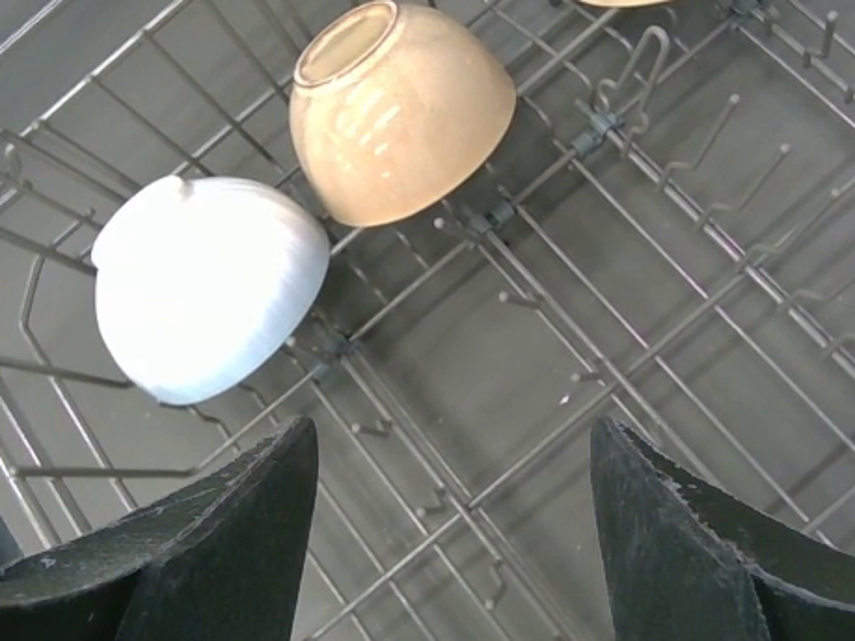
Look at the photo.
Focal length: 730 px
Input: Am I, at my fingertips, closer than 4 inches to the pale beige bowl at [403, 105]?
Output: Nope.
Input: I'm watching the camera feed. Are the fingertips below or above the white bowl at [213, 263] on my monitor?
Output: Below.
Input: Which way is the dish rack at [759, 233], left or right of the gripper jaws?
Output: Right.
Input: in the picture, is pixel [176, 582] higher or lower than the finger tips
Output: Lower.
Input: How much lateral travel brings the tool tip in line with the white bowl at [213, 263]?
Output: Left: 4.2 inches.
